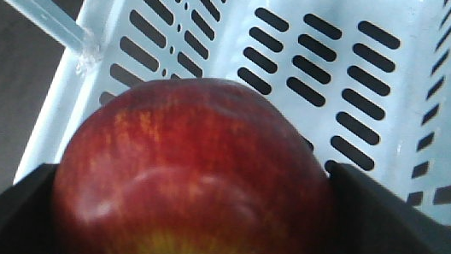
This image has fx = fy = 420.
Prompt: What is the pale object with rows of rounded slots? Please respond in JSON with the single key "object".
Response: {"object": "plastic basket"}

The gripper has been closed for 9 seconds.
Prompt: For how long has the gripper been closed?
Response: The gripper has been closed for 9 seconds.

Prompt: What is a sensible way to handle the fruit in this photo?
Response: It should be gripped gently and set down softly so that it does not bruise.

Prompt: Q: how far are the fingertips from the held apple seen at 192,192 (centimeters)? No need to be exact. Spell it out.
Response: two centimetres

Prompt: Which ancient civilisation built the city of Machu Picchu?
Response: Machu Picchu was built by the Inca civilisation.

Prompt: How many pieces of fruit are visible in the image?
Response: Only one

